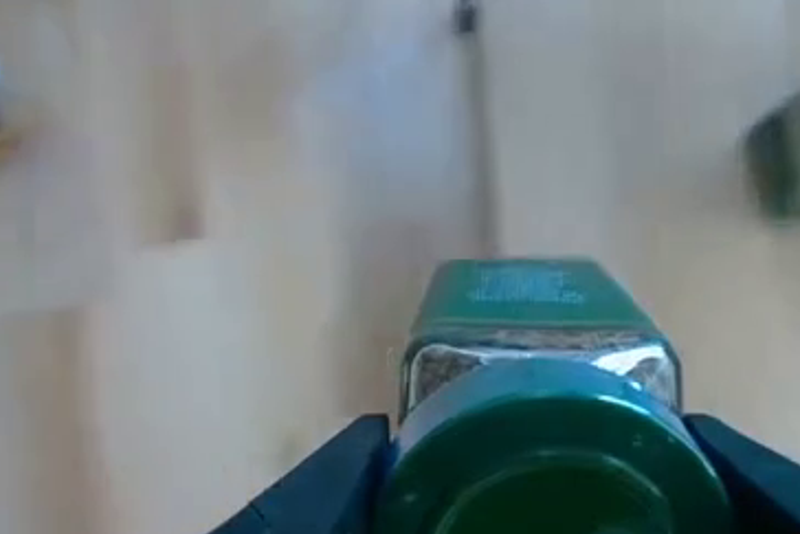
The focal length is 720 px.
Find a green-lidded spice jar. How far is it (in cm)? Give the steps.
Position in the image: (548, 508)
Edges: (383, 487), (724, 487)
Size in pixels = 724 - 383 = 341 px
Actual size ≈ 3.8 cm
Distance = focal length × actual size / size in pixels = 720 × 3.8 / 341 = 8.0 cm
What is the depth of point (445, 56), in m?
0.311
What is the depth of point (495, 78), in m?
0.269
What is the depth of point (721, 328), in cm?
27.9
